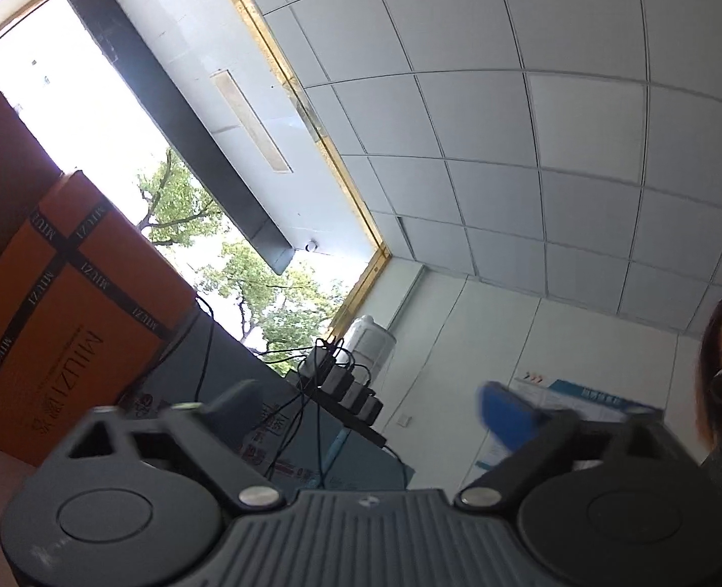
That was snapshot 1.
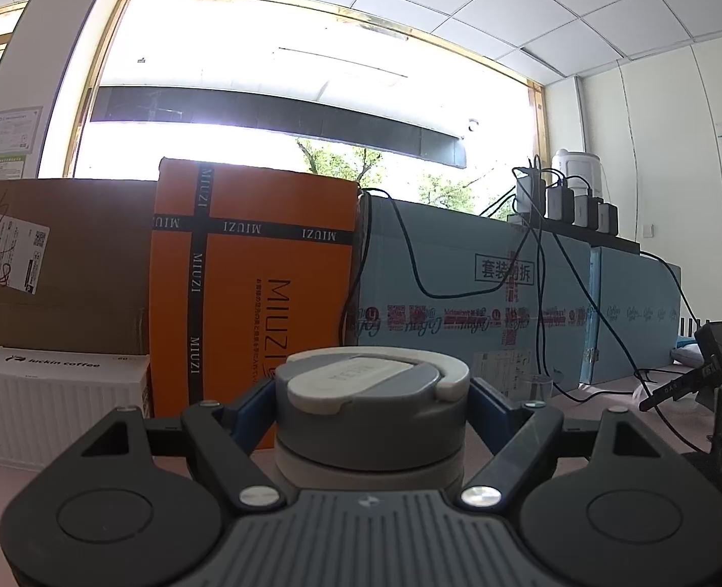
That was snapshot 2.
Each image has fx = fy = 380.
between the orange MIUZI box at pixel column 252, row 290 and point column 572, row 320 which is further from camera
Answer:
point column 572, row 320
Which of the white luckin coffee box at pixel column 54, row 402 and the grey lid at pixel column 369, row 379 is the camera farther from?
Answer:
the white luckin coffee box
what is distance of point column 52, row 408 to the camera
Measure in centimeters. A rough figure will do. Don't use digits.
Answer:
twenty-three centimetres
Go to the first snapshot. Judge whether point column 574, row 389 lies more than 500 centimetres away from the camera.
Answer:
no
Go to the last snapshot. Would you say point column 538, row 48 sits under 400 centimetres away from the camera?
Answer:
yes
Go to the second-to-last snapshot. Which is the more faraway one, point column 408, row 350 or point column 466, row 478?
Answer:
point column 408, row 350
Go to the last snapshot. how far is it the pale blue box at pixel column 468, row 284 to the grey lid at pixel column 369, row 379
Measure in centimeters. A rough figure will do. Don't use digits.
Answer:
thirty-eight centimetres
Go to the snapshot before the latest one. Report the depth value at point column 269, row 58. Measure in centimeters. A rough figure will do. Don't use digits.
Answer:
two hundred fourteen centimetres
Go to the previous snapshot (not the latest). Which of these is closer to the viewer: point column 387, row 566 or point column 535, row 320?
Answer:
point column 387, row 566
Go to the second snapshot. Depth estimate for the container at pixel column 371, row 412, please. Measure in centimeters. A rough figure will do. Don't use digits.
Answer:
eleven centimetres
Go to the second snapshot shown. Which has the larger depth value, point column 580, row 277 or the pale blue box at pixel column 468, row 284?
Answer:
point column 580, row 277
